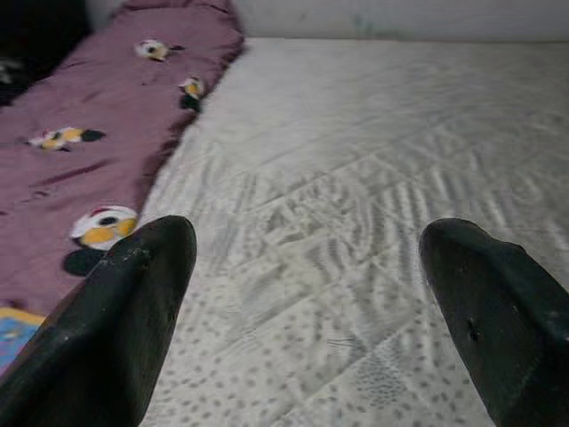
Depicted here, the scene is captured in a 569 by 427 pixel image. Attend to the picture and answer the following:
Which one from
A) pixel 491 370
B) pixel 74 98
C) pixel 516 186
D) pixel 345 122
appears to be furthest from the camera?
pixel 74 98

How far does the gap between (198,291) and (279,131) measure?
0.421 metres

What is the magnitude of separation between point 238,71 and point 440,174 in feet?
2.121

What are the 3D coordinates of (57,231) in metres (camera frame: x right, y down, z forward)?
(-0.334, 0.025, 0.525)

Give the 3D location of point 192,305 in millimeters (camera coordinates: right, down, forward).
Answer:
(-118, 114, 452)

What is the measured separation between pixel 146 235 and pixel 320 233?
46.8 cm

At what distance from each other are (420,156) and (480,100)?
31.4cm

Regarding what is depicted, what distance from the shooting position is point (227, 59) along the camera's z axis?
104.1 cm

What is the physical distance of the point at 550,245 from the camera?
0.509 meters

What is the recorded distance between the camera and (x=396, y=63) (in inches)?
40.71

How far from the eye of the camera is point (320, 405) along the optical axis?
36.0 centimetres

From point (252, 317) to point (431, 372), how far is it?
20.6cm

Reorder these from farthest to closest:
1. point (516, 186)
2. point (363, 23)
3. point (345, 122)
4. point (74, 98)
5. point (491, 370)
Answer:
point (363, 23)
point (74, 98)
point (345, 122)
point (516, 186)
point (491, 370)

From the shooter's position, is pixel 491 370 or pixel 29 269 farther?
pixel 29 269

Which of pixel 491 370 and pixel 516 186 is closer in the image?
pixel 491 370

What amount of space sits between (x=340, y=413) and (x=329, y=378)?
0.114 feet

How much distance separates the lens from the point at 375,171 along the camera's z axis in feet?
2.141

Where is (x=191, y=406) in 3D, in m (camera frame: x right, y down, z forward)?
(-0.096, 0.193, 0.363)

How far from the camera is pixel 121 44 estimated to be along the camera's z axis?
3.449 ft

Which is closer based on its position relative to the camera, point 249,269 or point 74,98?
point 249,269

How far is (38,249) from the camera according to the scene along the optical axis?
0.497m

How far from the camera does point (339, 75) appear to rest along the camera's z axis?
0.978 metres

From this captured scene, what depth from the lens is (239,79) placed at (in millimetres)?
976
